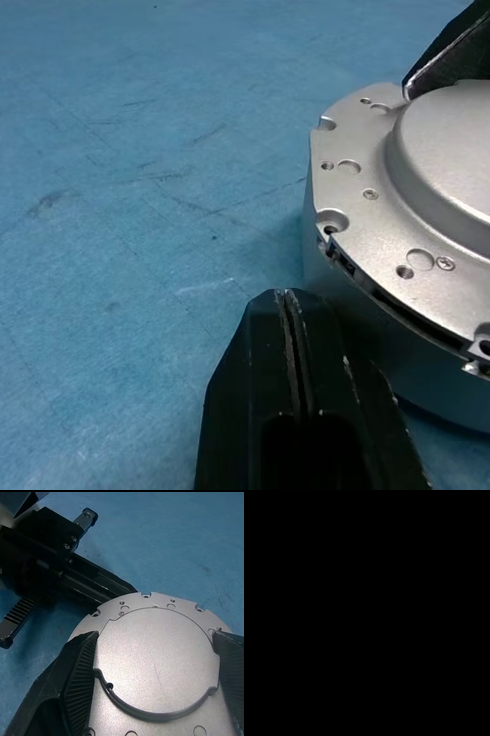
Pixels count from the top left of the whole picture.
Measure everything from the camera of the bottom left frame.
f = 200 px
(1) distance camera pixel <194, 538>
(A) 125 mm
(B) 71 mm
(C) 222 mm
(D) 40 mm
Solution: C
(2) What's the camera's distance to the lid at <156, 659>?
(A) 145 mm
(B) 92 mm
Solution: B
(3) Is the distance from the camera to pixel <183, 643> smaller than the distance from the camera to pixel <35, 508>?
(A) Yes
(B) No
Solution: A
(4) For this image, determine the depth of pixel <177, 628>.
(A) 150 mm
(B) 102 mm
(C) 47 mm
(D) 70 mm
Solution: B
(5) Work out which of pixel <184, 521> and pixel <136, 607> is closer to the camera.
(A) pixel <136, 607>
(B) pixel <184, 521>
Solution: A
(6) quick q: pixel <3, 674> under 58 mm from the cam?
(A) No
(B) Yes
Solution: A
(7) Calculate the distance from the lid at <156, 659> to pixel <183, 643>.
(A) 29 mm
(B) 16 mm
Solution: B
